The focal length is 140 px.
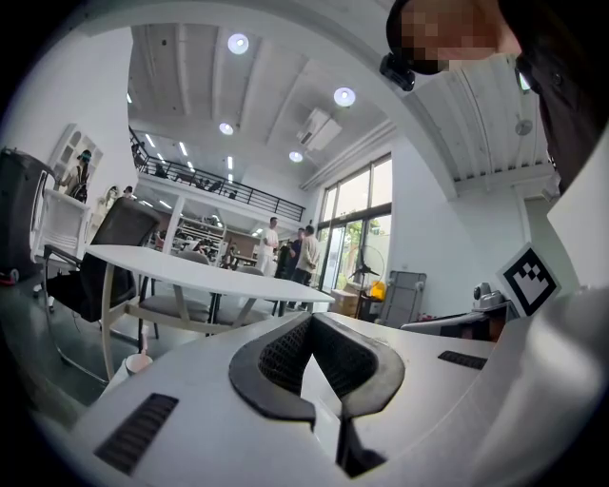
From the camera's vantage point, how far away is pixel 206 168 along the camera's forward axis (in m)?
5.16

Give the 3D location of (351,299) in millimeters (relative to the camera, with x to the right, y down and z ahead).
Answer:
(885, 1123, 2701)

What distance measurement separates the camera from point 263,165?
5.60 metres

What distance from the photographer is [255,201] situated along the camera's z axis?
18.531ft

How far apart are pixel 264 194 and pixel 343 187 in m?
3.24

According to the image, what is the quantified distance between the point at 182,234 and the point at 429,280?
7137 millimetres

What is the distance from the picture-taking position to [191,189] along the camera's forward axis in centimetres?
444.0

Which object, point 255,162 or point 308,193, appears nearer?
point 255,162

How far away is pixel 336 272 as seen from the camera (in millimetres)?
4292

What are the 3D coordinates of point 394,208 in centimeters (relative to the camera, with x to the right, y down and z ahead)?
(184.6, -73.0, 274.0)

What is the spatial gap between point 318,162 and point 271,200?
2.50 m

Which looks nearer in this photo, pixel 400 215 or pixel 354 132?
pixel 400 215

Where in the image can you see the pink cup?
[139,361]

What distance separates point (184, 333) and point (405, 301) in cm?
282.8

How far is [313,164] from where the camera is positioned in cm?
576.8

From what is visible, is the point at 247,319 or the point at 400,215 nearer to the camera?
the point at 247,319

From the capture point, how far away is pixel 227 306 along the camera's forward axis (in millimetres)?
1013

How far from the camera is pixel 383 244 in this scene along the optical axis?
10.277 feet
